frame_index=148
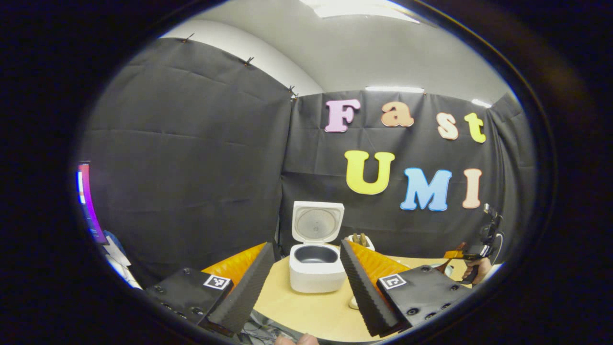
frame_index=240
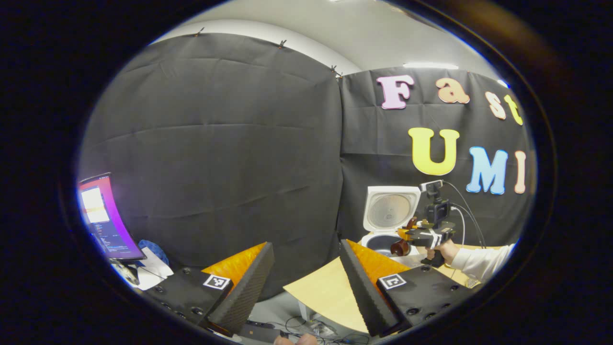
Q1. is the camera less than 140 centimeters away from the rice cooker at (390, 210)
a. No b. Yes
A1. b

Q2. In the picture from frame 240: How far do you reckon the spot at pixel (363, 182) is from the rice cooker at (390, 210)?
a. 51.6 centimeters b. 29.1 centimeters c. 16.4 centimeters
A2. a

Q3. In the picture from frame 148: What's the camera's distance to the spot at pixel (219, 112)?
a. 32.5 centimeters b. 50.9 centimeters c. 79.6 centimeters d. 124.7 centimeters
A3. c

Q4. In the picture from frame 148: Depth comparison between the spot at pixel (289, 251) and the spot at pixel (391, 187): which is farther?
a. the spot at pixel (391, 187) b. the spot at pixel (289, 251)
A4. b

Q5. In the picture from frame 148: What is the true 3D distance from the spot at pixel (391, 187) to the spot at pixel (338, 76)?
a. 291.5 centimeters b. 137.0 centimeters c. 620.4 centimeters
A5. a

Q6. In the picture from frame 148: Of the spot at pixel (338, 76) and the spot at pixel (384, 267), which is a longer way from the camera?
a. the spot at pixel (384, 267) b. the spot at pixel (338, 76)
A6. b

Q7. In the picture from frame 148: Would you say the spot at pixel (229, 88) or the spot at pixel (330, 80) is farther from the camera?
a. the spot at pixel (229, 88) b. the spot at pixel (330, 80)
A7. b

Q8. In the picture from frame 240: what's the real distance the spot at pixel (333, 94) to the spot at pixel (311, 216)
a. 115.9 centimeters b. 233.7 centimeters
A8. a

